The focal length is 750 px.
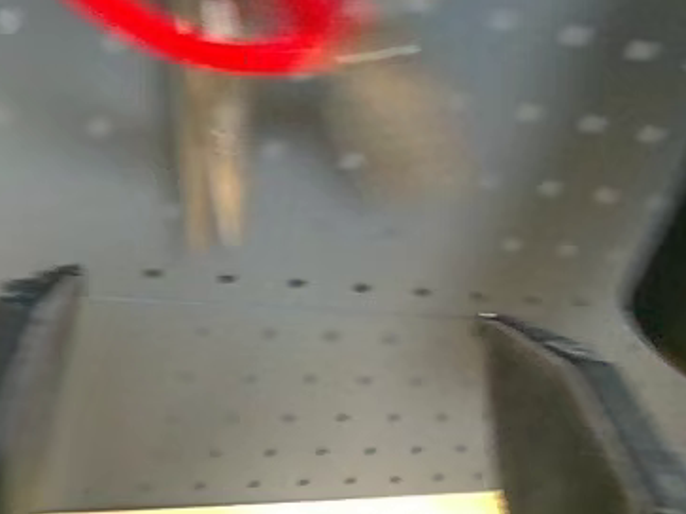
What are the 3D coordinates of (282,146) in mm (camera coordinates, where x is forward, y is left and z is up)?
(208, 17, 31)

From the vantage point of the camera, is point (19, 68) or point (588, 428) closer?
point (588, 428)

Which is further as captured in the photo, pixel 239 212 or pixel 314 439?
pixel 314 439

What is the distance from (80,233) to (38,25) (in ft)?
0.201

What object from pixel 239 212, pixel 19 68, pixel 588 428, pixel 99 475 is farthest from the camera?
pixel 99 475

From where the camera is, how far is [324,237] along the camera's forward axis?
0.236 metres

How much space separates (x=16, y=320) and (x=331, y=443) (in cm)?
23.2

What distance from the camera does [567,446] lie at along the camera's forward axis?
0.100m

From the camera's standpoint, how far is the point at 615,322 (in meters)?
0.321

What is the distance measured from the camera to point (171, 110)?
18.8 cm

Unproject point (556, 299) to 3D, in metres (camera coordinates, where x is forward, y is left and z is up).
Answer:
(0.298, -0.080, -0.017)

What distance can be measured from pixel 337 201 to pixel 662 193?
0.123 metres

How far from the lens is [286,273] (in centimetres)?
24.0

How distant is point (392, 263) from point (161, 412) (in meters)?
0.099

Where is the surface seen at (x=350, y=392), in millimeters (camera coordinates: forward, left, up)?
(294, -2, -53)

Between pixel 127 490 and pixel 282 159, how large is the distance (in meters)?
0.160

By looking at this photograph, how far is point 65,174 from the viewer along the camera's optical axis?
0.189 meters

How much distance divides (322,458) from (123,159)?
0.175 metres

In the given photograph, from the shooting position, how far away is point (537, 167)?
0.814ft

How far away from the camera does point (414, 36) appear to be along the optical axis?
200 millimetres

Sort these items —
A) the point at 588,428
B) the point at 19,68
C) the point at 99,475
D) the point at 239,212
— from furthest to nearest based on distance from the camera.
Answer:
the point at 99,475
the point at 239,212
the point at 19,68
the point at 588,428

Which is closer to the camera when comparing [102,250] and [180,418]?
[102,250]

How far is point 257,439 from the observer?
0.966 ft
